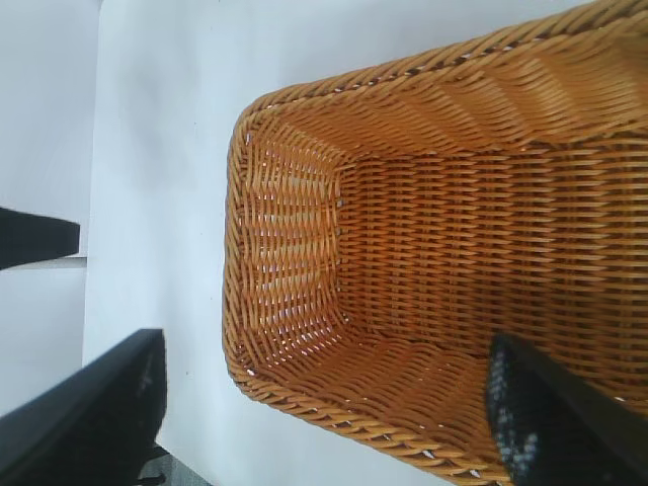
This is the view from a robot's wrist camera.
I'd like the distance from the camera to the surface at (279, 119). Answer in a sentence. The estimated depth of the surface at (279, 119) from the camera is 0.318 metres.
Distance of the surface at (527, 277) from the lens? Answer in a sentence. The z-distance from the camera to the surface at (527, 277) is 0.282 metres.
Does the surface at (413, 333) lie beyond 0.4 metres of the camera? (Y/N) N.
